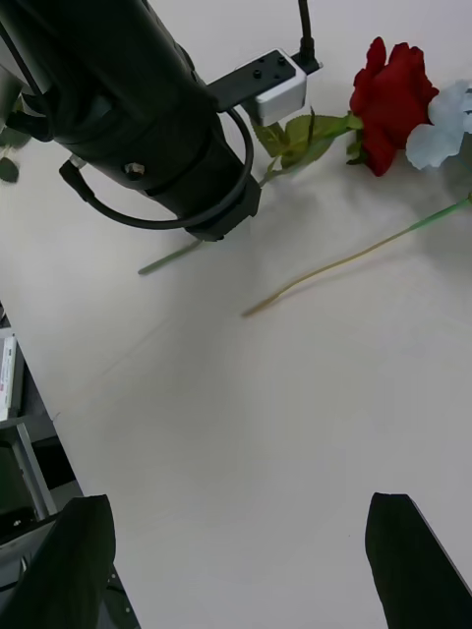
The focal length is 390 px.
Relative to the camera, is point (259, 501) nearer than point (283, 77)? no
Find the depth of point (58, 274). I need it in cm. Digits only. 44.9
Range to point (237, 578), in cm? Digits only. 30.9
Checking: how far is point (383, 298) from my camera right now, in cm? Digits only. 31.6
the camera and point (271, 562) less than 20 cm apart? no
depth from camera for point (413, 320)
I need it in cm. Digits only. 30.5
